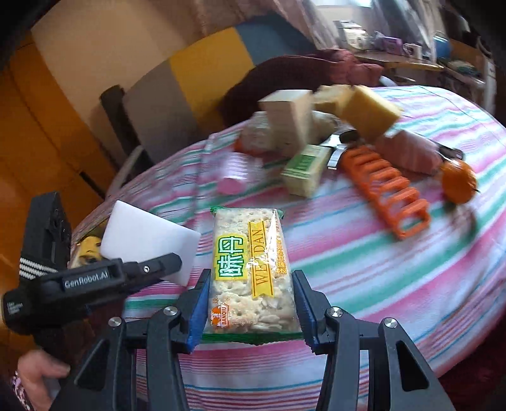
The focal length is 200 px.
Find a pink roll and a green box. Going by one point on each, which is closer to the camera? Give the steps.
Pink roll: at (234, 174), depth ≈ 24.7 cm
Green box: at (305, 169), depth ≈ 21.0 cm
Comparison: 21.0 < 24.7
Closer: green box
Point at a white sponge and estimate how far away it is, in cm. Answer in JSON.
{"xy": [149, 240], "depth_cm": 16.8}
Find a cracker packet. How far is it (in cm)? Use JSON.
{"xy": [251, 272], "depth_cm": 11.1}
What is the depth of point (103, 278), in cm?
9.3
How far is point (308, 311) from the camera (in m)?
0.08
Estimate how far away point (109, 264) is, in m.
0.10
